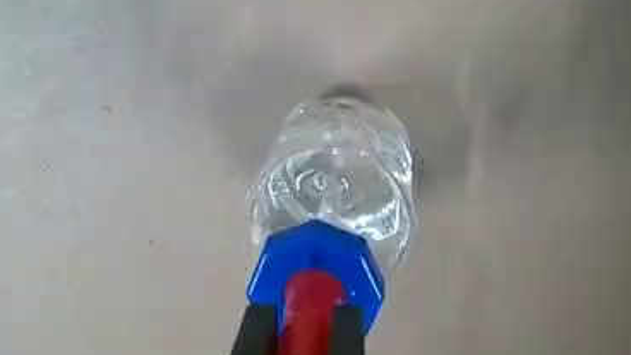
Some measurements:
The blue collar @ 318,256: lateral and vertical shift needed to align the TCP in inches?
Right by 0.1 in, then up by 0.5 in.
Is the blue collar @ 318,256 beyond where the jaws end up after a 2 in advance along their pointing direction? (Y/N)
N.
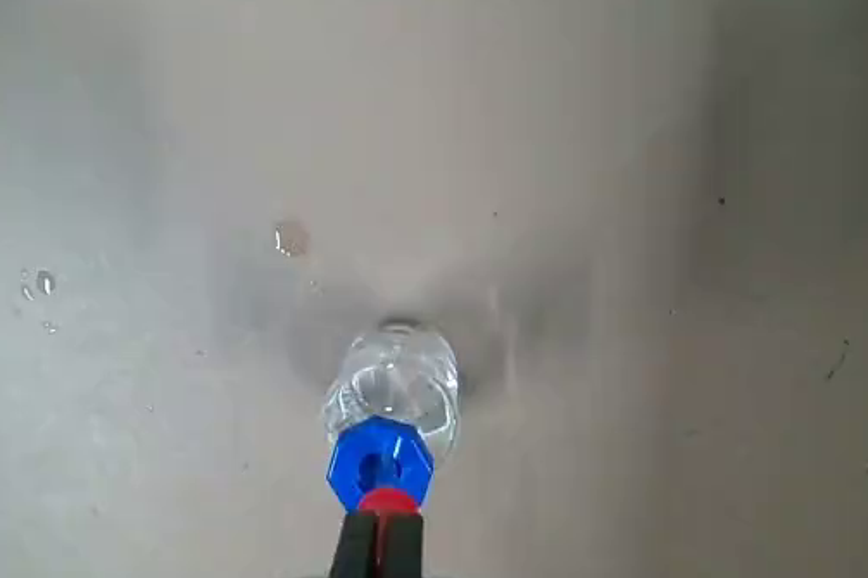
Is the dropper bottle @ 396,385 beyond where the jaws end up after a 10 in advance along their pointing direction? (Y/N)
N.
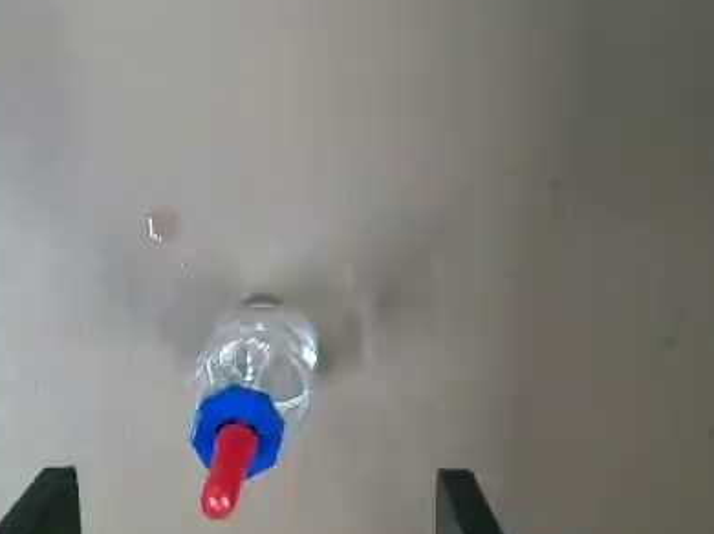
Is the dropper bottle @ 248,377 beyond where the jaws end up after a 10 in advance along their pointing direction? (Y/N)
N.
